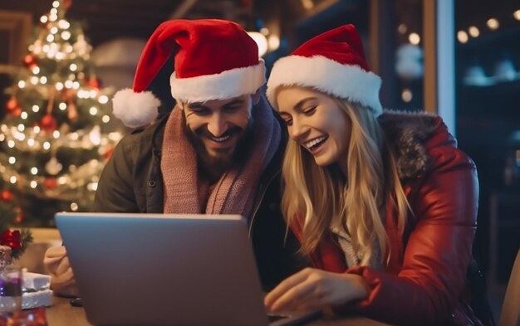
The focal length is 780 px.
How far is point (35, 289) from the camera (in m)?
1.610
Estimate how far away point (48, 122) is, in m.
4.938
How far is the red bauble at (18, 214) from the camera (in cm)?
484.2
